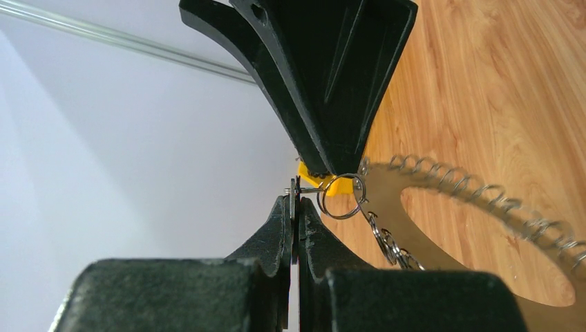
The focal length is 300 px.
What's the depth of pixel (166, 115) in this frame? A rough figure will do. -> 79 centimeters.
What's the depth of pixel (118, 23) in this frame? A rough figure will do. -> 79 centimeters.
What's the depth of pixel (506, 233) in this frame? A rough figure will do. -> 34 centimeters.
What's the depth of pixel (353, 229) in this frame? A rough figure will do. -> 65 centimeters.
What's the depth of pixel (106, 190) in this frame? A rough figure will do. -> 68 centimeters.
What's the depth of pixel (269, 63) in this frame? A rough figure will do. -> 16 centimeters.
